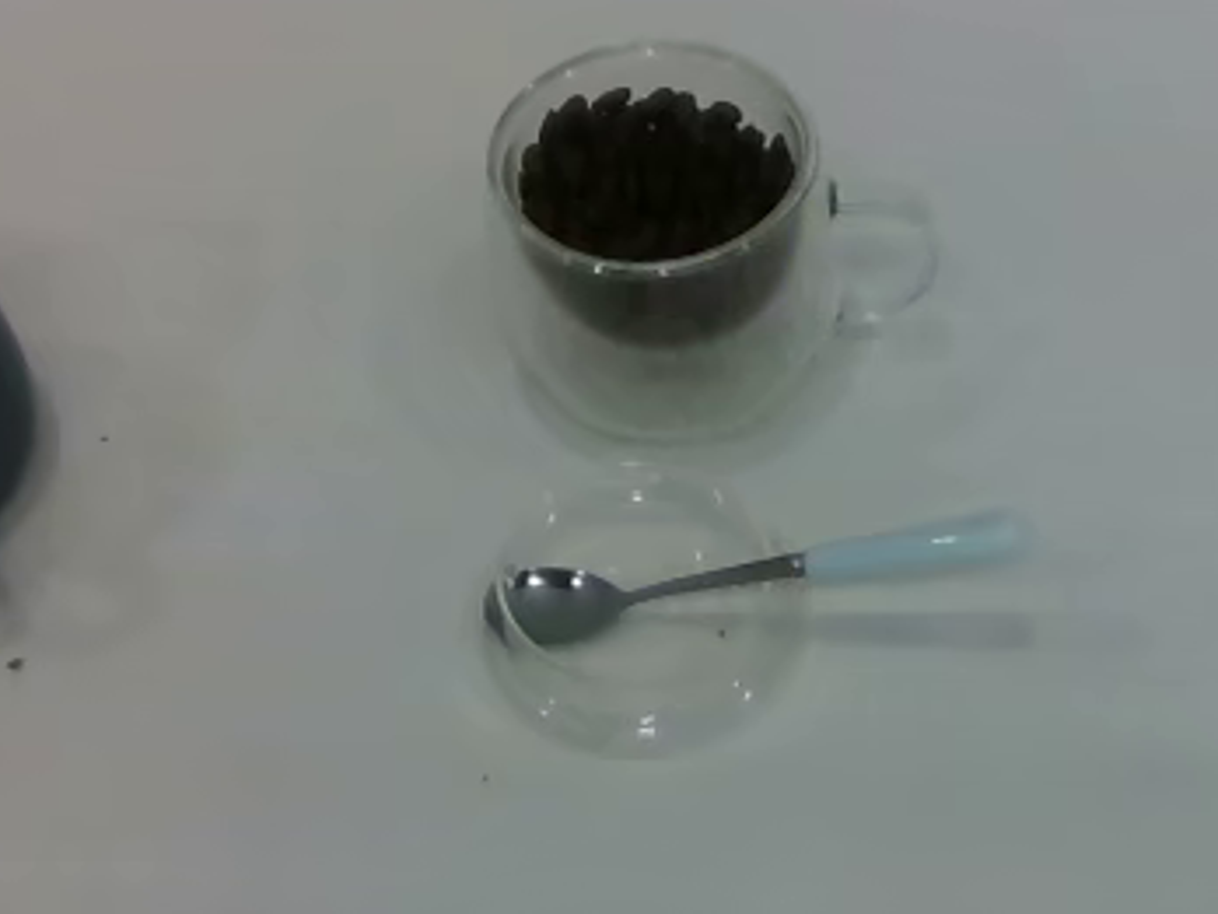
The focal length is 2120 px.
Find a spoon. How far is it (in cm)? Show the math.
Position in the image: (558, 604)
Edge pixels: (484, 614), (1022, 549)
Span in the image = sqrt((1022 - 484)^2 + (614 - 549)^2) = 542 px
Physical span ≈ 14.6 cm
Depth = focal length * physical span / span in the image = 2120 * 14.6 / 542 = 57.1 cm
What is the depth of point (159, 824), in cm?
53.6
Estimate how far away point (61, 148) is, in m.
0.658
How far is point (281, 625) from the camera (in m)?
0.566
